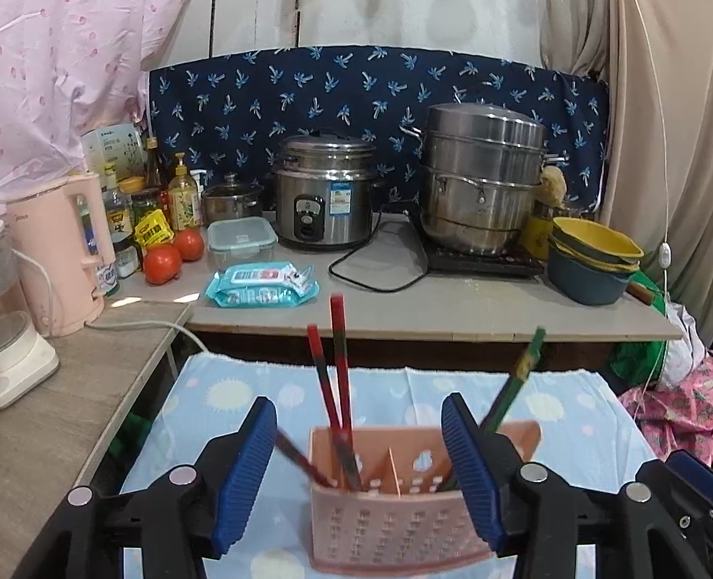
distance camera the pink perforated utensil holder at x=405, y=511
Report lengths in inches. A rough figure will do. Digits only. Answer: 8
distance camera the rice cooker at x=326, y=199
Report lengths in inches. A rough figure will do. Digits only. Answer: 32
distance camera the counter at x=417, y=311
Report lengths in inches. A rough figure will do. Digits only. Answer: 26
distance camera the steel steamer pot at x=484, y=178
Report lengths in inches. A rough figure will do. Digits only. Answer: 28
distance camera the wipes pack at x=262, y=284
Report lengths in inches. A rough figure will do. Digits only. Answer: 25
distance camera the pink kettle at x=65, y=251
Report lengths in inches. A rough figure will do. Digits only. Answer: 18
